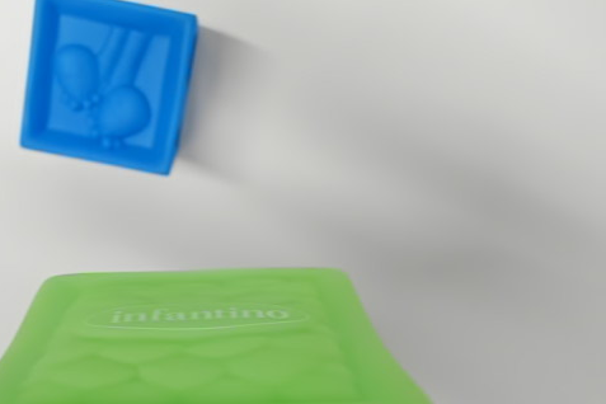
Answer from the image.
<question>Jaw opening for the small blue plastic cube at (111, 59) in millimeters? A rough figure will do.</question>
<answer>54 millimetres.</answer>
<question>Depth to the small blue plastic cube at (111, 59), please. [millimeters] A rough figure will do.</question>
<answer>219 millimetres.</answer>
